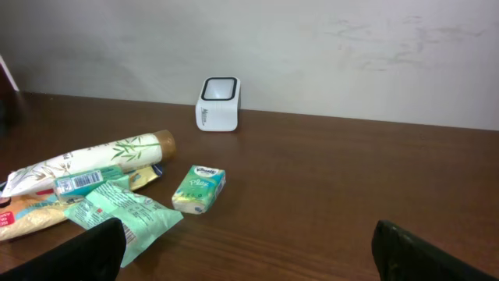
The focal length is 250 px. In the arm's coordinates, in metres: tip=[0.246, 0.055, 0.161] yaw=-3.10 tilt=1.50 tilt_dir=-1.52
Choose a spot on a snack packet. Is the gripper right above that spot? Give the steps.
Snack packet: pixel (32, 211)
Going straight down, the gripper lands: below the image
Error right in the image ≈ -0.269 m
Error up in the image ≈ 0.157 m
Image right, in the arm's axes = (cos(yaw), sin(yaw)) = (cos(-3.10), sin(-3.10)) = (-0.999, -0.042)
Image up, in the arm's axes = (-sin(yaw), cos(yaw)) = (0.042, -0.999)
Move = error right · image right + error up · image up = -0.269 · (-0.999, -0.042) + 0.157 · (0.042, -0.999) = (0.275, -0.146) m
Target = tip + move = (0.246, 0.055) + (0.275, -0.146) = (0.521, -0.091) m
Distance to move = √(0.275² + (-0.146)²) = 0.311 m
Lined up (within 0.02 m)? 0.311 ≥ 0.02, so no
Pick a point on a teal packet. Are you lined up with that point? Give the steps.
Teal packet: pixel (148, 218)
Going straight down, the gripper lands: below the image
Error right in the image ≈ -0.121 m
Error up in the image ≈ 0.145 m
Image right, in the arm's axes = (cos(yaw), sin(yaw)) = (cos(-3.10), sin(-3.10)) = (-0.999, -0.042)
Image up, in the arm's axes = (-sin(yaw), cos(yaw)) = (0.042, -0.999)
Move = error right · image right + error up · image up = -0.121 · (-0.999, -0.042) + 0.145 · (0.042, -0.999) = (0.127, -0.140) m
Target = tip + move = (0.246, 0.055) + (0.127, -0.140) = (0.373, -0.085) m
Distance to move = √(0.127² + (-0.140)²) = 0.189 m
Lined up (within 0.02 m)? 0.189 ≥ 0.02, so no
